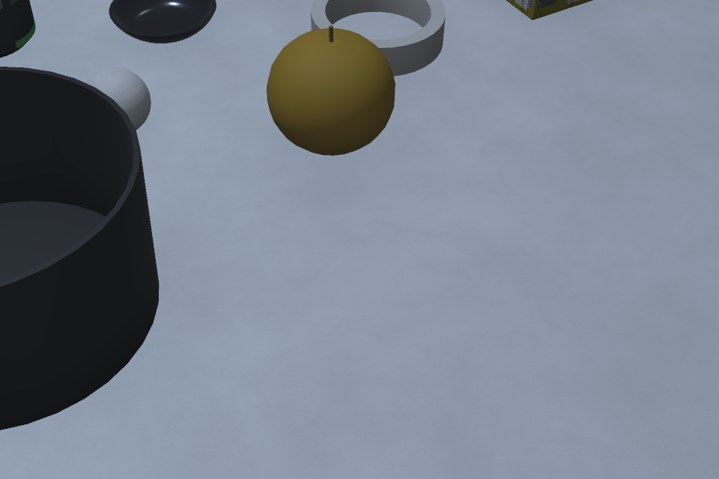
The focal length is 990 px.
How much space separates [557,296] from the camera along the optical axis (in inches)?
21.33

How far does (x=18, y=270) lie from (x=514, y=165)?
30.3cm

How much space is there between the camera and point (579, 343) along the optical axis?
51.8 centimetres

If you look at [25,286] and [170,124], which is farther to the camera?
[170,124]

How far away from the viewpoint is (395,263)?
1.832ft

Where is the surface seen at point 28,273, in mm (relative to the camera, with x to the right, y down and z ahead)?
(-140, 14, 416)

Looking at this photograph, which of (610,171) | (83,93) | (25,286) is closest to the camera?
(25,286)

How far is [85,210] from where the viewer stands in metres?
0.58

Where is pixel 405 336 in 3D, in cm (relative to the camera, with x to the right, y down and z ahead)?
(2.4, 5.1, 51.9)

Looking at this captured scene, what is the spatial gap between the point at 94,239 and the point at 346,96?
196 millimetres

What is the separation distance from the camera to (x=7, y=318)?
0.42 m

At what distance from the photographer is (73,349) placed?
18.12 inches

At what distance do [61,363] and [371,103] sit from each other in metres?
0.23

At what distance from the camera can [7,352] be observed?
43.8cm

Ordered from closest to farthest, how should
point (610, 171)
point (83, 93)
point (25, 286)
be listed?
point (25, 286)
point (83, 93)
point (610, 171)

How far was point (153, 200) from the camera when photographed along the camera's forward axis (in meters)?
0.59

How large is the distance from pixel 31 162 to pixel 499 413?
0.976ft

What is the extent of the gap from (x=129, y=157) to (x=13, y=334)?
0.12 metres

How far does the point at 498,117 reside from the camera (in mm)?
657

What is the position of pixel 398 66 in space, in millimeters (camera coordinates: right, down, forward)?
(27, -120, 685)

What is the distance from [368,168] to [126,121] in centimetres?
17.5

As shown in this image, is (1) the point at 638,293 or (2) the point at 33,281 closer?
(2) the point at 33,281
